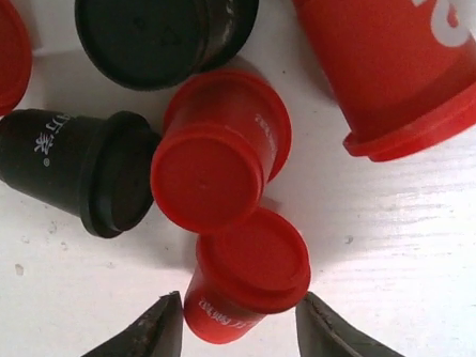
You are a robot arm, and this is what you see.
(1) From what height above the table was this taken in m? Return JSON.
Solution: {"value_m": 0.120}
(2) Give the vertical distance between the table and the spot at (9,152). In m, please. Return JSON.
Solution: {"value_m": 0.024}
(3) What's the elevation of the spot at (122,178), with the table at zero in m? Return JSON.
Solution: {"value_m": 0.028}
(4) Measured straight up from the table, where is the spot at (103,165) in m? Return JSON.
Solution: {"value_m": 0.028}
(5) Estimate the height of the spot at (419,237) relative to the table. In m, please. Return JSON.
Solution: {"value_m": 0.000}
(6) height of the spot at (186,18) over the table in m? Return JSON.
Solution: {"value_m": 0.040}
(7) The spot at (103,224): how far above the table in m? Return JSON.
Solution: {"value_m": 0.029}
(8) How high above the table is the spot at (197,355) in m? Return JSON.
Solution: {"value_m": 0.000}
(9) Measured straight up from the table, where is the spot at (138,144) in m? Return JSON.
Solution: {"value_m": 0.020}
